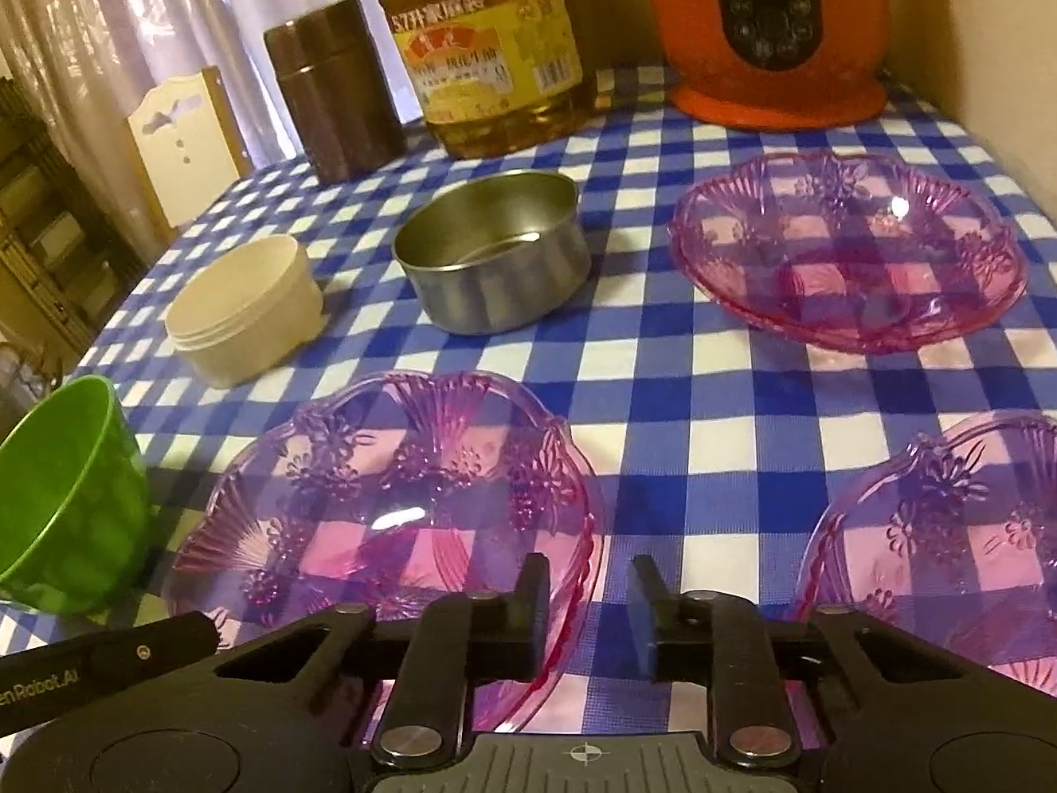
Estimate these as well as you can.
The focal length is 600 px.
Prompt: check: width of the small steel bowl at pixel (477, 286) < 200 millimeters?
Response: Yes

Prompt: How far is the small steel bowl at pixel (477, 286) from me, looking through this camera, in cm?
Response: Roughly 29.8 centimeters

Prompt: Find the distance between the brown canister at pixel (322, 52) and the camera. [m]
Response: Roughly 0.468 meters

